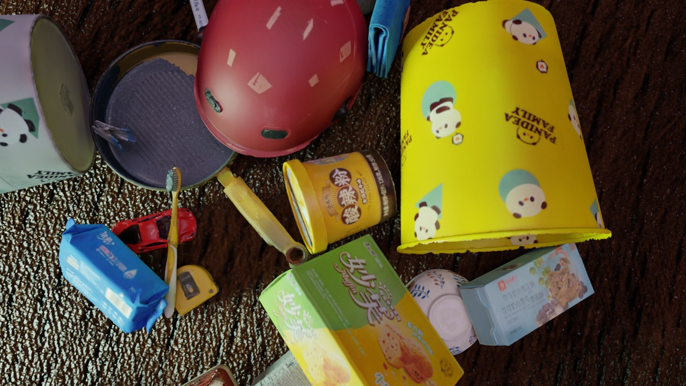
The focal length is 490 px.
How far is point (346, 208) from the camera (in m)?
0.558
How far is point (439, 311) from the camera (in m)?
0.601
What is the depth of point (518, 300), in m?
0.590
